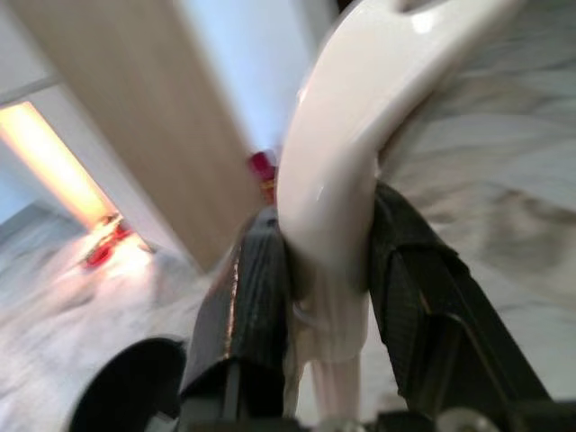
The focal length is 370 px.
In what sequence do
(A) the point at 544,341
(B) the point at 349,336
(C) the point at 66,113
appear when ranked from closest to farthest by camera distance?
1. (B) the point at 349,336
2. (A) the point at 544,341
3. (C) the point at 66,113

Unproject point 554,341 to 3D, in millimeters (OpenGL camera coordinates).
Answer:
(601, -292, -814)

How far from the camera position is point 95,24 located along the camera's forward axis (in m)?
0.947

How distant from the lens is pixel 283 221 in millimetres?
75

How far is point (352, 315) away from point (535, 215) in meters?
1.143

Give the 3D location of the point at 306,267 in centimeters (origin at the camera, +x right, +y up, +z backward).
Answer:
(0.4, -1.2, -7.7)

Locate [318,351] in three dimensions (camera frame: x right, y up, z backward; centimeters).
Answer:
(0.8, -3.7, -9.6)

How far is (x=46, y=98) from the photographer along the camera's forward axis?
1018 mm

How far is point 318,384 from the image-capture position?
10.9 centimetres

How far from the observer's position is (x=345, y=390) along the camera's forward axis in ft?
0.365

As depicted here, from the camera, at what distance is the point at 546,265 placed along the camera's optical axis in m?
0.905

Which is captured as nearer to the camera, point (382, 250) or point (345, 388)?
point (382, 250)

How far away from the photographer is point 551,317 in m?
0.840

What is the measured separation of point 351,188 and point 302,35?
0.969m

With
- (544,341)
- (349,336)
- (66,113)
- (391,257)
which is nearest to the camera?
(391,257)

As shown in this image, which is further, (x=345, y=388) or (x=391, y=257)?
(x=345, y=388)

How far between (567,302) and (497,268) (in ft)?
0.518

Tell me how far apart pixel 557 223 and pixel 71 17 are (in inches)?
54.00

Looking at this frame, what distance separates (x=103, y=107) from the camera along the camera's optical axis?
38.60 inches

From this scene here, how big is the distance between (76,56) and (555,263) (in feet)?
4.330

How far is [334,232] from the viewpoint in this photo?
7.0 cm

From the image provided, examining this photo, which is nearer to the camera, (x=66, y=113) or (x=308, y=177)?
(x=308, y=177)
